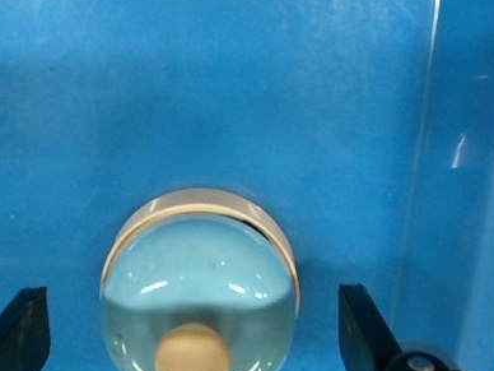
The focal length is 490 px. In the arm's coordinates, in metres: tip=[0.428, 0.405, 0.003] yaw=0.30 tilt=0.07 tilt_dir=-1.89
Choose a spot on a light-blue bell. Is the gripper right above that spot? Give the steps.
Light-blue bell: pixel (199, 267)
Going straight down, the gripper lands at: (193, 295)
Error right in the image ~ 0.004 m
Error up in the image ~ 0.024 m
Image right, in the arm's axes = (cos(yaw), sin(yaw)) = (cos(0.30), sin(0.30)) = (0.955, 0.296)
Image up, in the arm's axes = (-sin(yaw), cos(yaw)) = (-0.296, 0.955)
Move = error right * image right + error up * image up = 0.004 * (0.955, 0.296) + 0.024 * (-0.296, 0.955) = (-0.003, 0.024) m
New position = tip + move = (0.428, 0.405) + (-0.003, 0.024) = (0.425, 0.429) m
Distance to move = sqrt((-0.003)**2 + 0.024**2) = 0.024 m
Lined up (within 0.02 m)? 0.024 >= 0.02, so no
